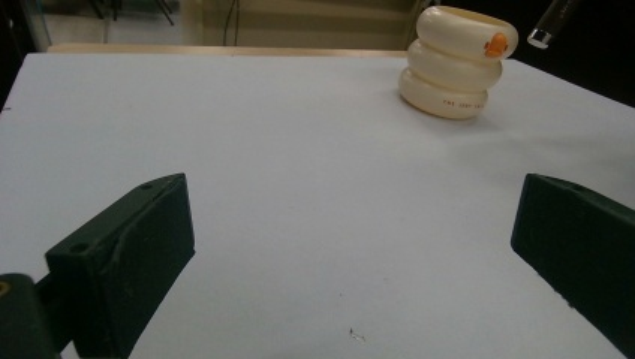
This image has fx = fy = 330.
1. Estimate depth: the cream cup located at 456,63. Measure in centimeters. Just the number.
32.5
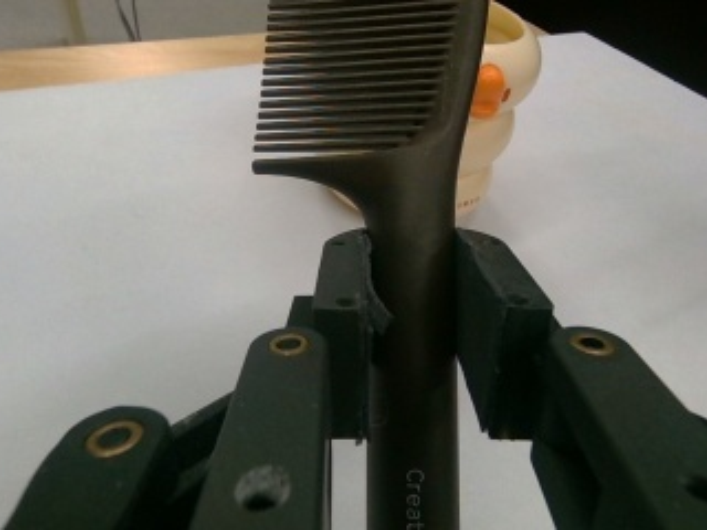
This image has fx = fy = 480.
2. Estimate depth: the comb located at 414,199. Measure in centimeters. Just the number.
8.9
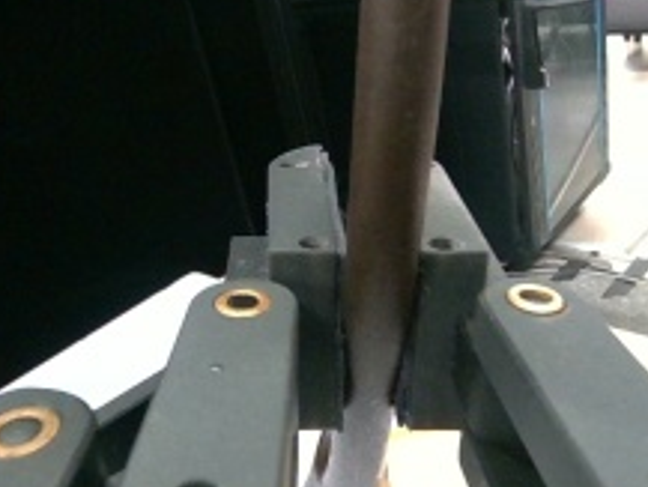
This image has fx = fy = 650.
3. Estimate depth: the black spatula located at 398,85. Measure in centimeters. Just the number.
7.1
